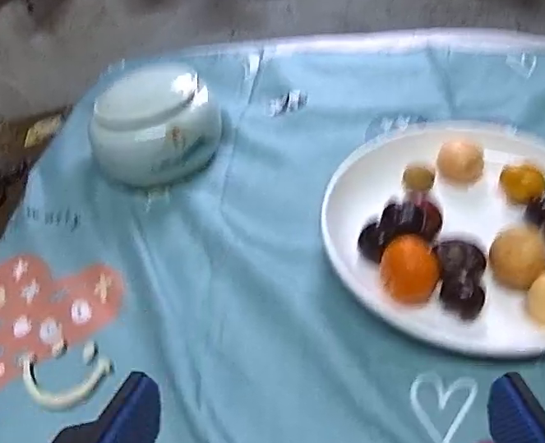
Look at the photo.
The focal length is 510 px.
Query: Which one is deeper in the image, point (79, 214) or point (423, 24)?
Result: Point (423, 24) is the more distant one.
Query: How far is point (5, 299) located from point (423, 24)?
Result: Approximately 1.065 m.
Query: How far does the camera sit from point (5, 299)?
Result: That's 0.397 m.
